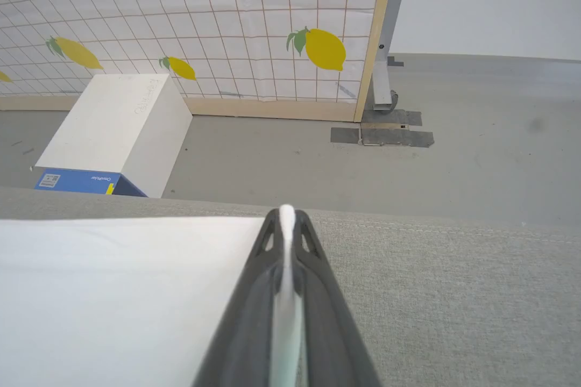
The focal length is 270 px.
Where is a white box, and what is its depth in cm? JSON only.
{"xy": [117, 134], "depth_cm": 56.8}
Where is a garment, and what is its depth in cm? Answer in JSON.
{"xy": [85, 290], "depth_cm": 18.1}
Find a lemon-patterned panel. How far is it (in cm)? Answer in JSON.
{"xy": [202, 43], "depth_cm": 55.4}
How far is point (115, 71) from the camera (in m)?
0.659
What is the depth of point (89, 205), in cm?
25.5
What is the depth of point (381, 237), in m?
0.205
